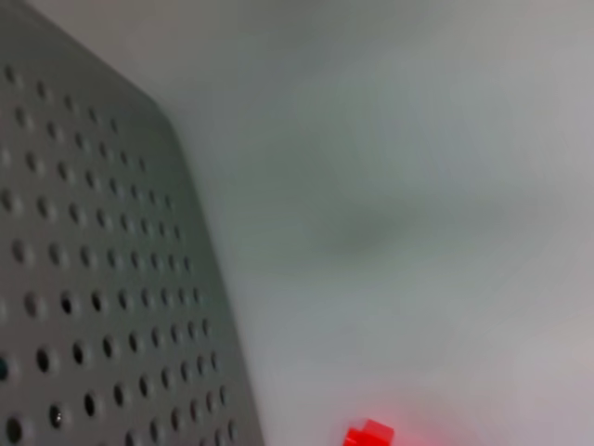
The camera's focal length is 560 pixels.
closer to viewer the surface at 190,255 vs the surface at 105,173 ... the surface at 105,173
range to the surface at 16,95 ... 12 centimetres
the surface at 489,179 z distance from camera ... 19 centimetres
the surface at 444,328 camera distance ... 19 centimetres
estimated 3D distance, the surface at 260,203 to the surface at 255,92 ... 4 centimetres
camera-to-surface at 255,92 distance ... 21 centimetres
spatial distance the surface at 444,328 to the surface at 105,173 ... 12 centimetres
